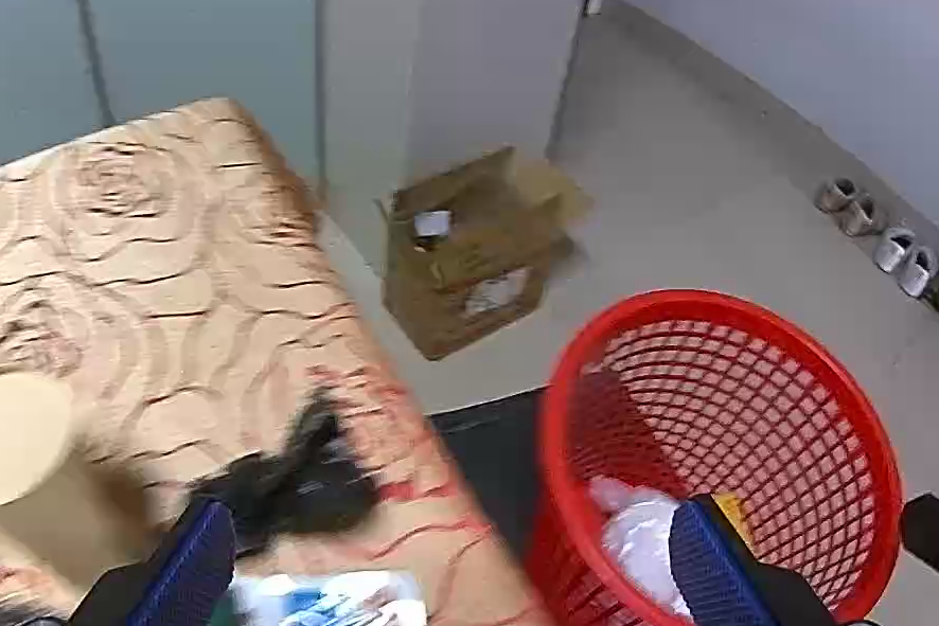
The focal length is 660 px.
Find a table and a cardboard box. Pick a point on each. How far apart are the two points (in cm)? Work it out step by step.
Table: at (131, 228), depth ≈ 33.2 cm
Cardboard box: at (471, 249), depth ≈ 98.6 cm
Offset across the image ≈ 22.5 cm
Depth offset = 98.6 - 33.2 = 65.4 cm
Straight-line distance = sqrt(offset across the image^2 + depth offset^2) = sqrt(22.5^2 + 65.4^2) = 69.2 cm
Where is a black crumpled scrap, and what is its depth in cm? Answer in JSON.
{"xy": [290, 482], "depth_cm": 21.4}
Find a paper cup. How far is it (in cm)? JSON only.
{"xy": [14, 450], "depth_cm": 16.1}
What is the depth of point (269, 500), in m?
0.213
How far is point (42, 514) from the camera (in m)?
0.158
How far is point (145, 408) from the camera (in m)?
0.265
